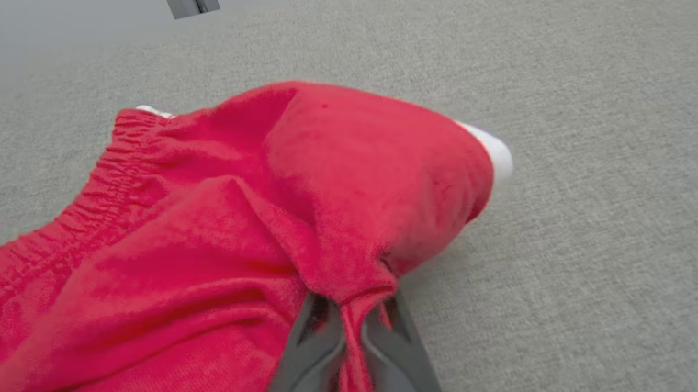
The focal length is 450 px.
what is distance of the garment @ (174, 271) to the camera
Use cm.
11.3 centimetres
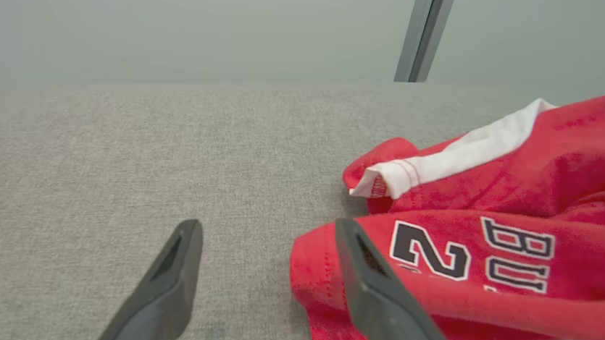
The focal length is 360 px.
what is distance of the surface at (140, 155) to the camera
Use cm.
21.9 centimetres
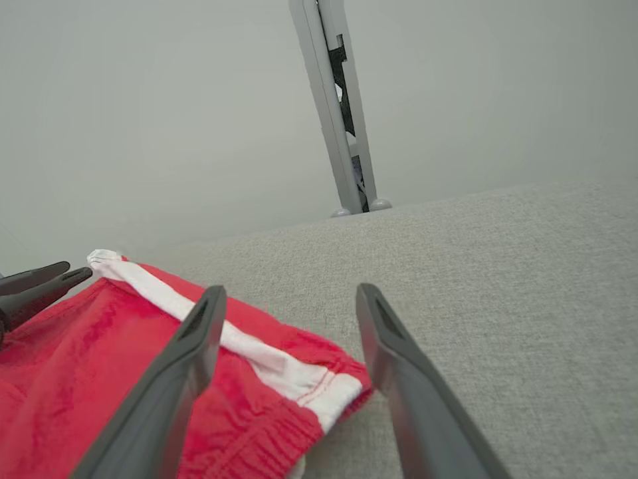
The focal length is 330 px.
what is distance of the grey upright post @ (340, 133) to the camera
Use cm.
55.8 centimetres
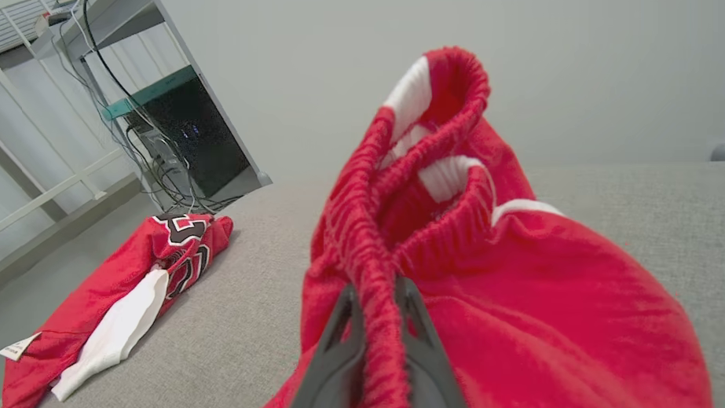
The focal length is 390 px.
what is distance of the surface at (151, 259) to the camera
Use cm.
37.4 centimetres
